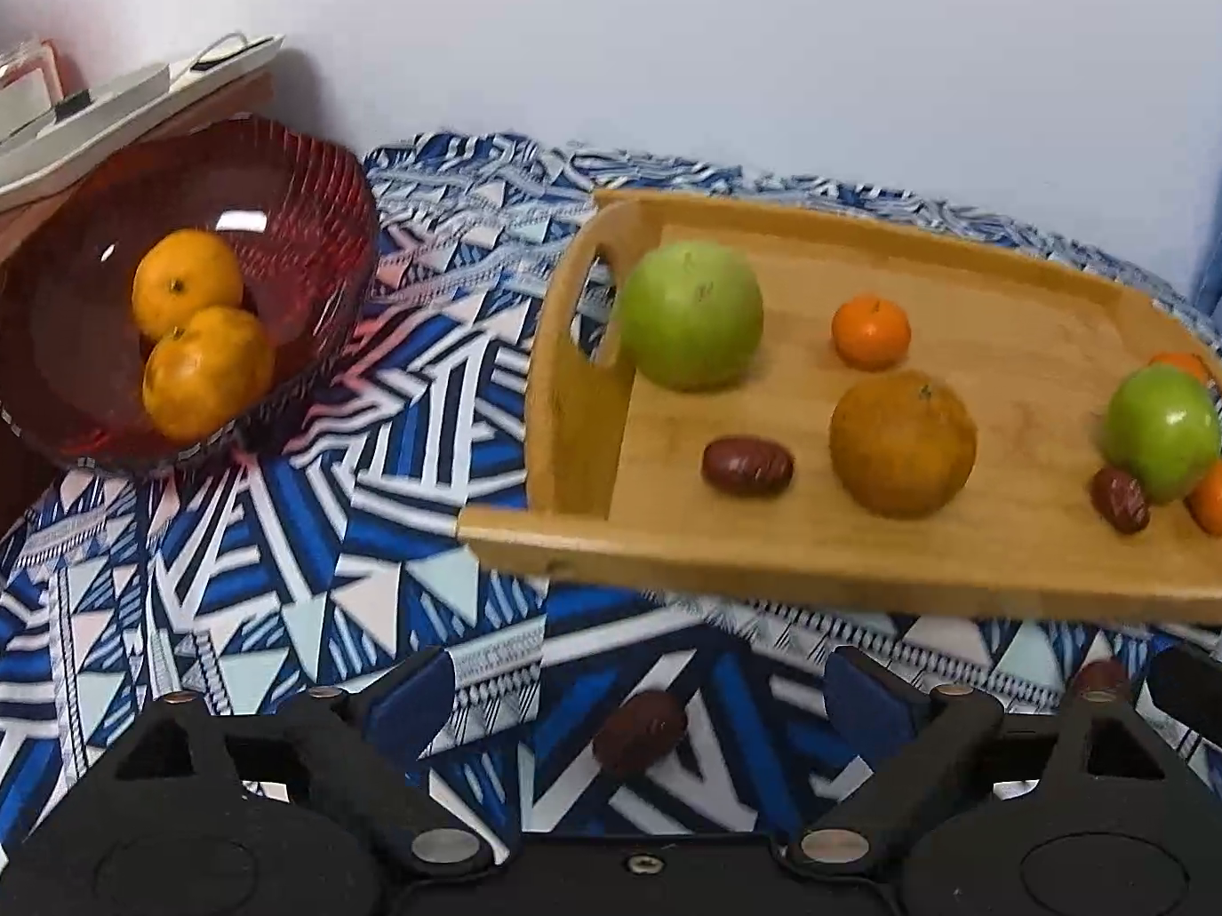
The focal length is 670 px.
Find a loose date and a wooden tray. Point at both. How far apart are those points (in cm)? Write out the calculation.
Loose date: at (641, 731), depth ≈ 17.0 cm
Wooden tray: at (826, 576), depth ≈ 19.2 cm
Difference across the image ≈ 6.8 cm
Depth difference = 19.2 − 17.0 = 2.2 cm
Straight-line distance = √(difference across the image² + depth difference²) = √(6.8² + 2.2²) = 7.1 cm
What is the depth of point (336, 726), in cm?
8.5
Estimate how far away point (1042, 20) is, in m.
0.38
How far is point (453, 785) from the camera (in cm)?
17.5
